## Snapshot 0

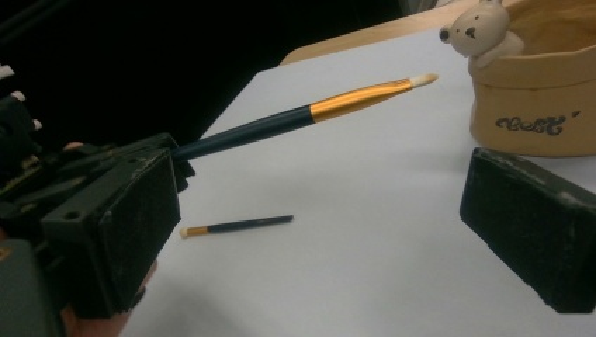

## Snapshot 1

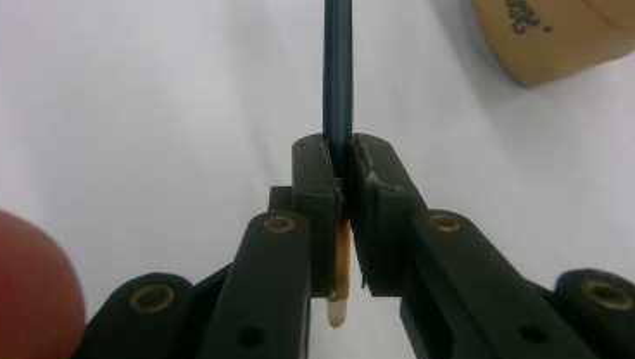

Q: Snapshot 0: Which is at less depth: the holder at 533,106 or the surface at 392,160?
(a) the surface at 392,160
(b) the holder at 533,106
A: b
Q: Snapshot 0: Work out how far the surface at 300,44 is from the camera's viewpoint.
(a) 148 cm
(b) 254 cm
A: a
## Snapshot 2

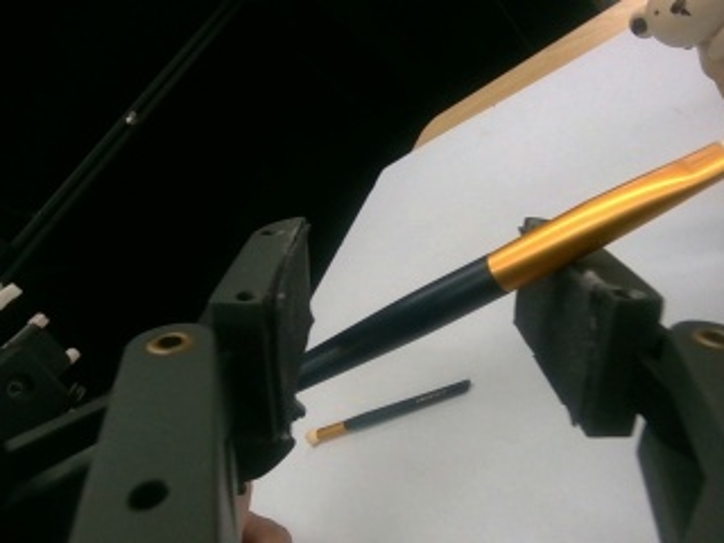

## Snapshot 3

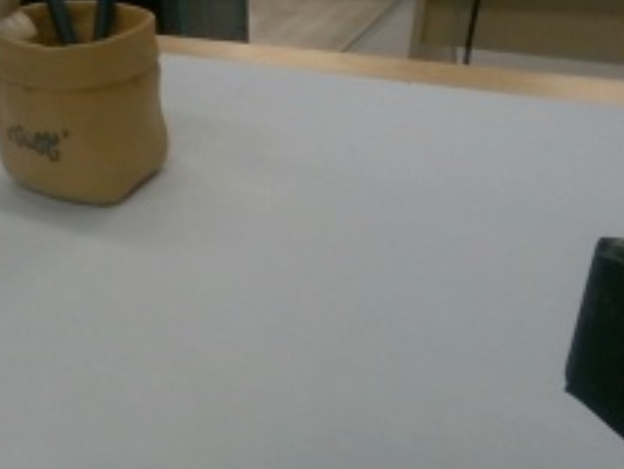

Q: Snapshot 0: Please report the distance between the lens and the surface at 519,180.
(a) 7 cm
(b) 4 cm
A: a
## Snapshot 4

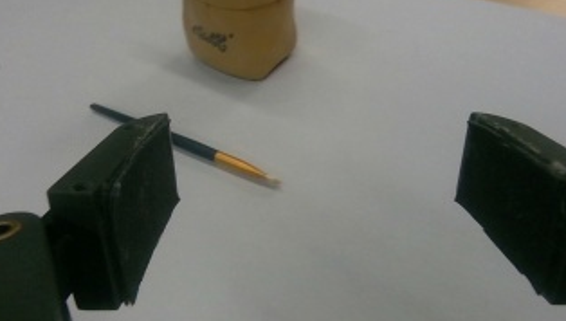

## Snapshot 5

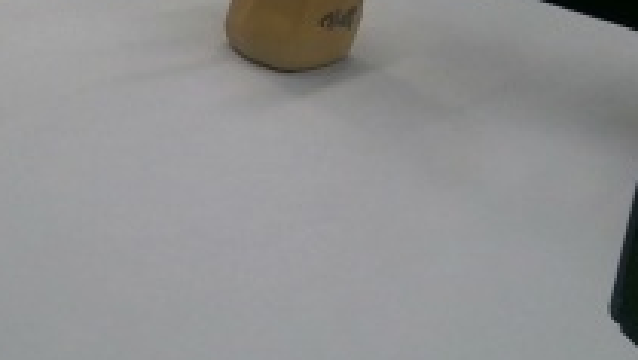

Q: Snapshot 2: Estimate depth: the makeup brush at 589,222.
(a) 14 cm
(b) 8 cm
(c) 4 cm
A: b
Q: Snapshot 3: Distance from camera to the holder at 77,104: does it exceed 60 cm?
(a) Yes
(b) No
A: b
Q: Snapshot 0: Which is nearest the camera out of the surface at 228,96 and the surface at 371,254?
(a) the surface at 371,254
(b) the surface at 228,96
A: a
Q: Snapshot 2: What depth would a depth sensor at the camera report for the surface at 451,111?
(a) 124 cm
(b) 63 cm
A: b
